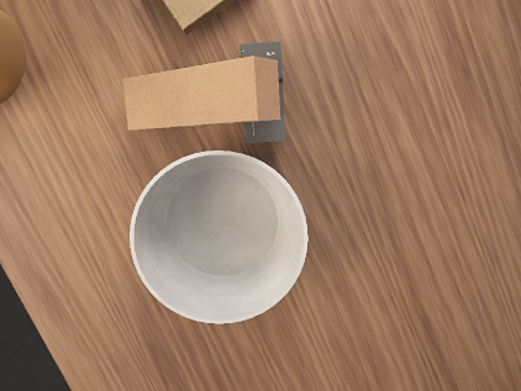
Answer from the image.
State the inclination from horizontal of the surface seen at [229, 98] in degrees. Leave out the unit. 34
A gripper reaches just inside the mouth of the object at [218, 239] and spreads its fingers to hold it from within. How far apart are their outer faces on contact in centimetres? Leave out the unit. 13
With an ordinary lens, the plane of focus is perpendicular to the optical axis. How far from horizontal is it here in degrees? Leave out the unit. 9
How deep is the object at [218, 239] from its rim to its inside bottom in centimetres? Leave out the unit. 6
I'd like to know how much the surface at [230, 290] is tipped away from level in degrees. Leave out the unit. 71
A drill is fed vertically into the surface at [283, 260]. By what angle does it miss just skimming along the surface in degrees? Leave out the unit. 16
